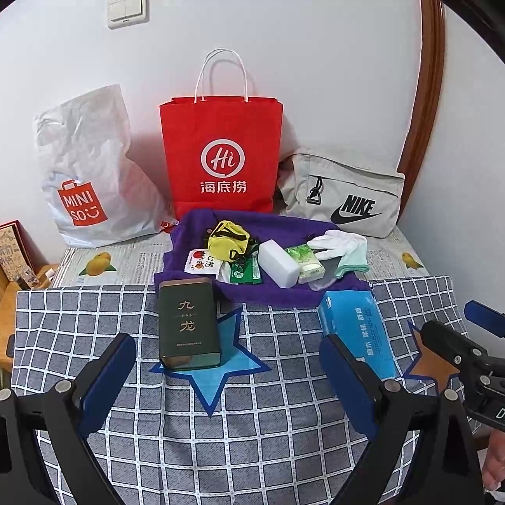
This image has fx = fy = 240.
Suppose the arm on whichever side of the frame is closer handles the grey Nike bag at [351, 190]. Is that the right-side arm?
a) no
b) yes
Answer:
b
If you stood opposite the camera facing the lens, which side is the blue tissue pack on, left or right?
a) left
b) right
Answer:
a
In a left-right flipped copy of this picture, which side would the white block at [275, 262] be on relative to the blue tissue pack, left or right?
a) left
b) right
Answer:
b
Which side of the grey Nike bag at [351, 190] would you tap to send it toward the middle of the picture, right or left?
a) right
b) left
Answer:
a
